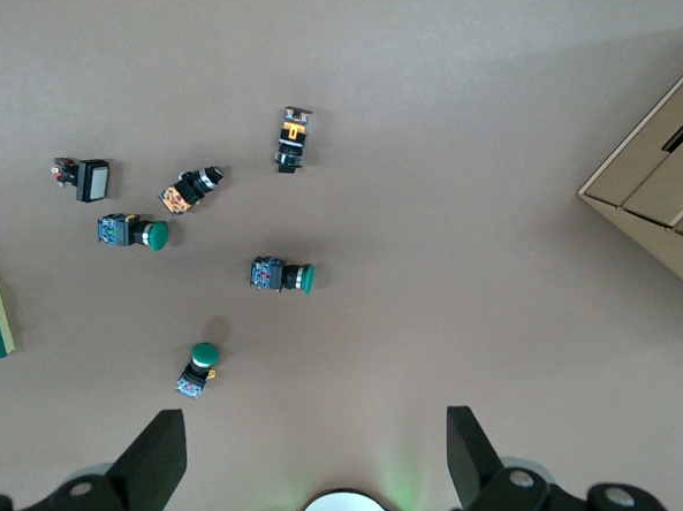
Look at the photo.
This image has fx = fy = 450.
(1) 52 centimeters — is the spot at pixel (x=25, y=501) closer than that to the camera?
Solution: nope
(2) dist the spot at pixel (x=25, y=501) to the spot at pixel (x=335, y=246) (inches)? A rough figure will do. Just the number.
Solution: 27
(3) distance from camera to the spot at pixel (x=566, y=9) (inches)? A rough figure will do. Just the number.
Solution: 19
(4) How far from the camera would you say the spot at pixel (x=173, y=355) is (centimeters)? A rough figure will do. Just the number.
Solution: 65
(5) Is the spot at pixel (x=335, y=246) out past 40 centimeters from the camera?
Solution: yep
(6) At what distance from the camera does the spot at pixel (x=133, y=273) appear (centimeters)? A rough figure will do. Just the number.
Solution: 61
